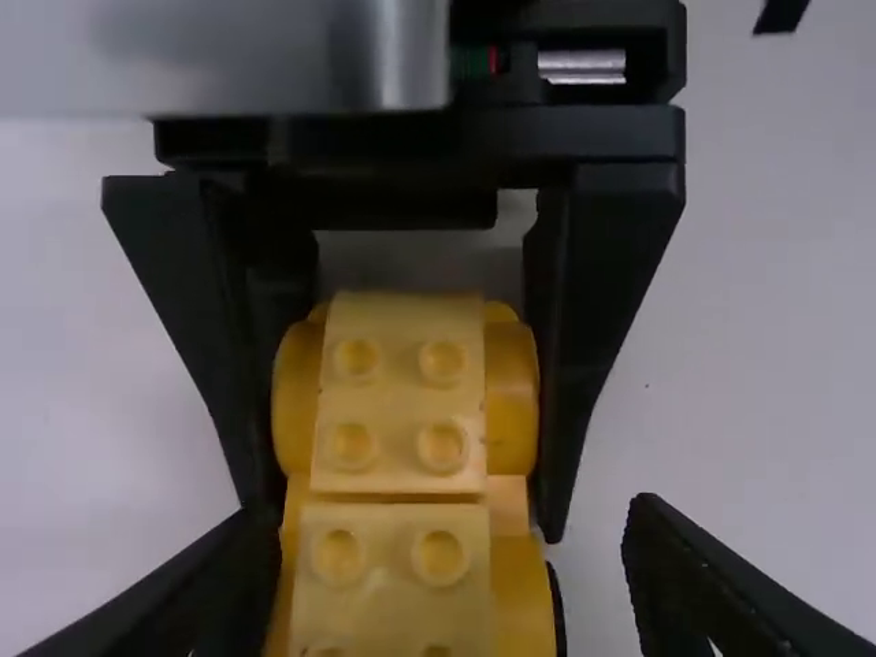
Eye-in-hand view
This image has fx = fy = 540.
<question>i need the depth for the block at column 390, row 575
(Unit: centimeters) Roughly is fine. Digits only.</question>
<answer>8</answer>
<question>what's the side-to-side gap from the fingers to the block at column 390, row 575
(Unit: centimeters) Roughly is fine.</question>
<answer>1 left</answer>
